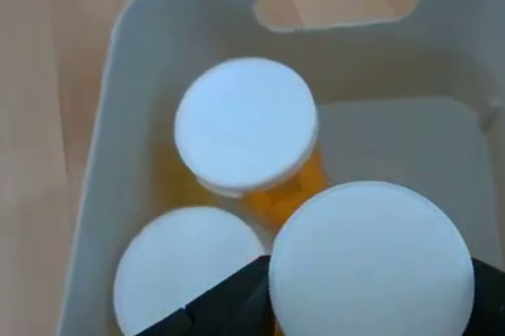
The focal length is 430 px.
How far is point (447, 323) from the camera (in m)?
0.087
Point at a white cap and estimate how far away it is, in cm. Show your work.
Pixel: (373, 286)
Edge pixels: (269, 283), (472, 283)
Apparent span = 472 - 269 = 203 px
Physical span ≈ 4.3 cm
Distance = focal length × physical span / apparent span = 430 × 4.3 / 203 = 9.1 cm
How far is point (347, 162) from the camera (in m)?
0.184
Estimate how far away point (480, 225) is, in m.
0.167
